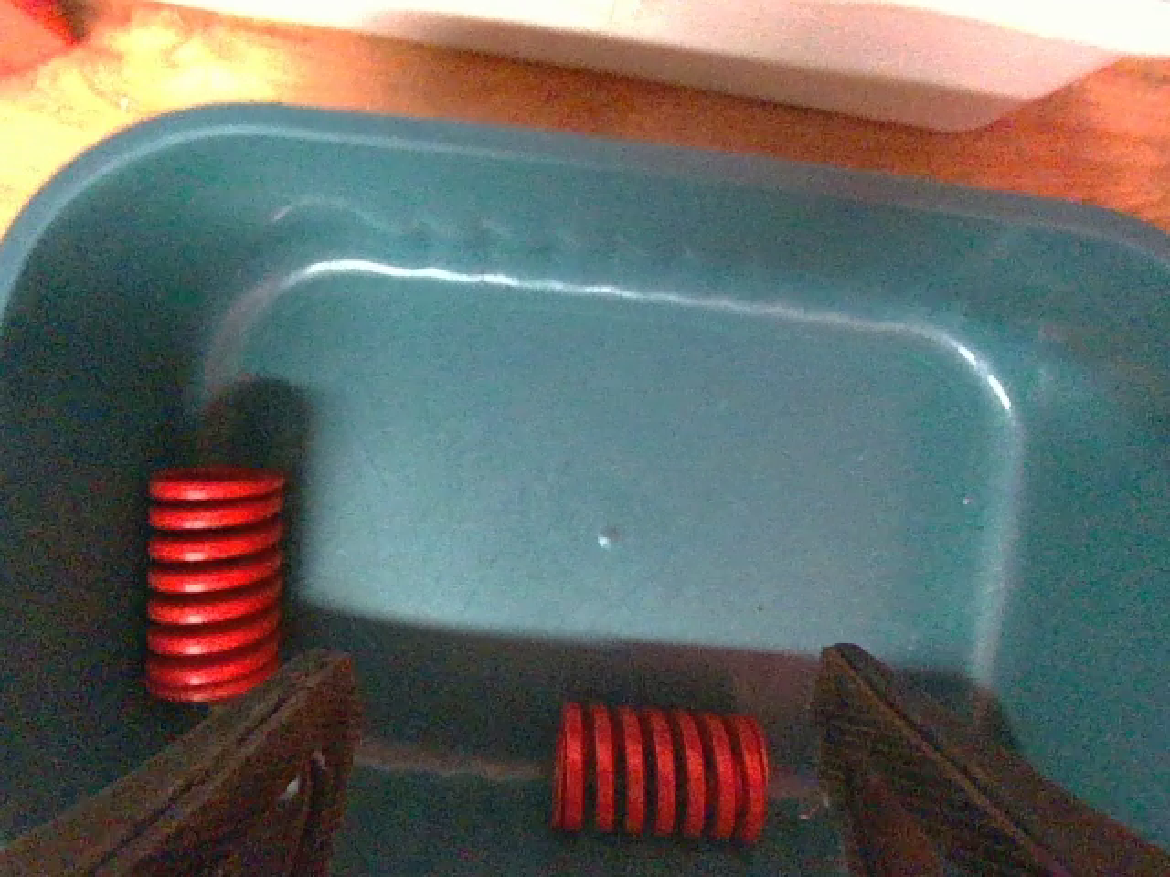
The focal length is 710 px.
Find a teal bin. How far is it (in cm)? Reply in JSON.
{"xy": [640, 424], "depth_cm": 19.1}
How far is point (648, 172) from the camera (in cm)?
12.5
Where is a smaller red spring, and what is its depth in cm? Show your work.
Location: (660, 771)
Edges: (556, 765), (768, 780)
Size in pixels = sqrt((768 - 556)**2 + (780 - 765)**2) = 213 px
Actual size ~ 5.1 cm
Distance = focal length * actual size / size in pixels = 710 * 5.1 / 213 = 17.0 cm
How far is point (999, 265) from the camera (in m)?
0.147
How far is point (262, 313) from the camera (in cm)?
18.4
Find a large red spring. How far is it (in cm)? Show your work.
Location: (212, 607)
Edges: (210, 699), (218, 466)
Size in pixels = sqrt((218 - 210)**2 + (699 - 466)**2) = 233 px
Actual size ~ 5.4 cm
Distance = focal length * actual size / size in pixels = 710 * 5.4 / 233 = 16.5 cm
